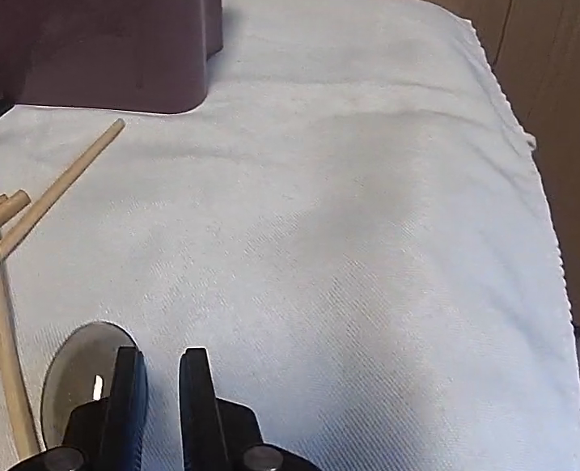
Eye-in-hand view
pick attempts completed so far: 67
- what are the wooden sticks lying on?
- The wooden sticks are lying on a white cloth.
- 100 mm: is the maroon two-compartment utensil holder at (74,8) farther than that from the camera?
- yep
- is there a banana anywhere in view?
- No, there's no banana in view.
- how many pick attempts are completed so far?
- 67 pick attempts
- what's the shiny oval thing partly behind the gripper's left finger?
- It looks like the bowl of a metal spoon.
